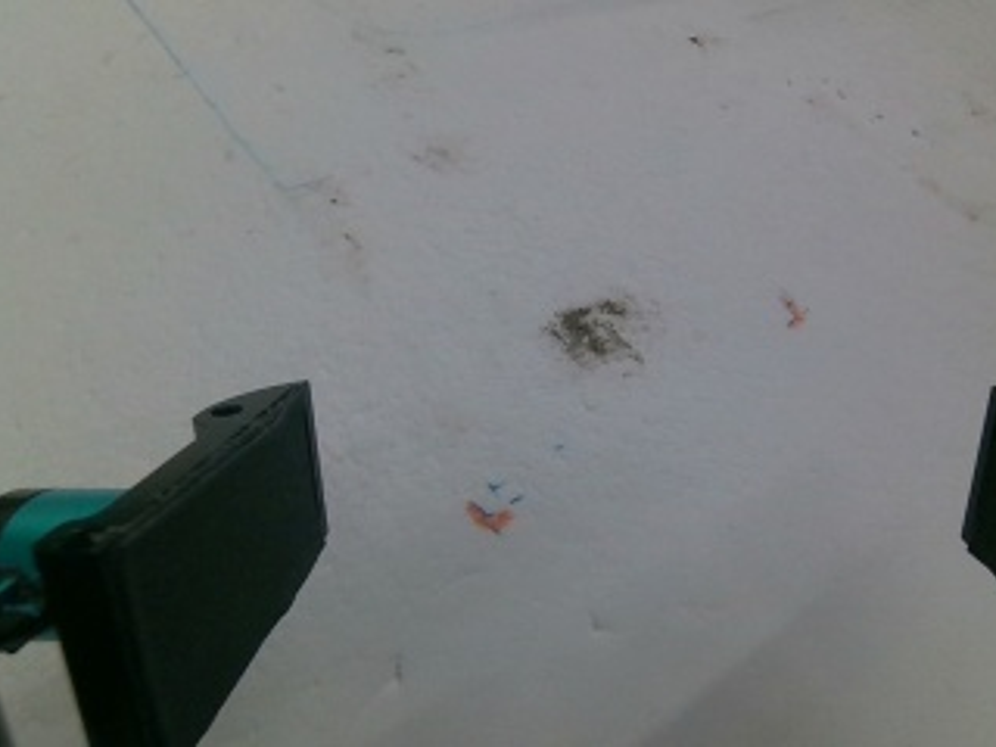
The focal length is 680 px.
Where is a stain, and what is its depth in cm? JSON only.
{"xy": [586, 328], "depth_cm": 16.2}
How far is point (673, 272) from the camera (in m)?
0.179
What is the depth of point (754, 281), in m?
0.182
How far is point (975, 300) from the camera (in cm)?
19.6
